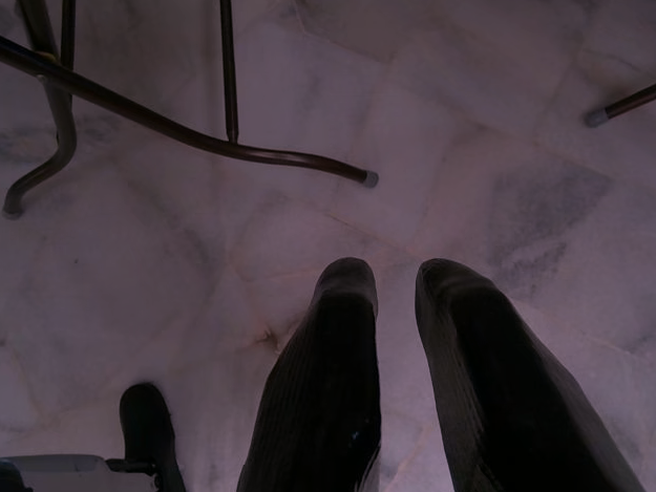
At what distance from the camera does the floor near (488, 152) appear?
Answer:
722 mm
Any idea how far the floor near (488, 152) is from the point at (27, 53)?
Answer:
647 mm
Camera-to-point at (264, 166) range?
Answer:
745 mm
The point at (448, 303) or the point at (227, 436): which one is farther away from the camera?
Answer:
The point at (227, 436)
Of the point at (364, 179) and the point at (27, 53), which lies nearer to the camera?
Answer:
The point at (27, 53)
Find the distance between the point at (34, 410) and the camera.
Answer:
688 mm
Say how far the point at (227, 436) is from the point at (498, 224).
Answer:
544 mm
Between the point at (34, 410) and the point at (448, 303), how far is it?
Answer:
828 mm
